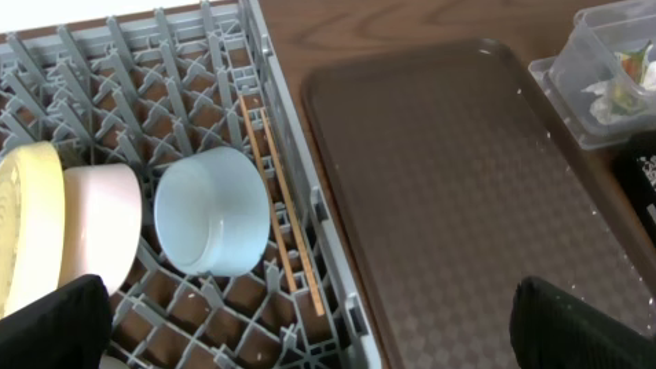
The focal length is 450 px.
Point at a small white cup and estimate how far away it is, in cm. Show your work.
Pixel: (211, 196)
Endpoints: (211, 150), (211, 271)
Apparent size = 271 − 150 = 121 px
Real size ≈ 10.1 cm
Distance = focal length × real size ÷ apparent size = 450 × 10.1 ÷ 121 = 37.6 cm
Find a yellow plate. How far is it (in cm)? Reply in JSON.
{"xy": [21, 223], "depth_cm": 29.9}
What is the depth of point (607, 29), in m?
0.552
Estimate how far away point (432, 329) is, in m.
0.425
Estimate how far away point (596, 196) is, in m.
0.505
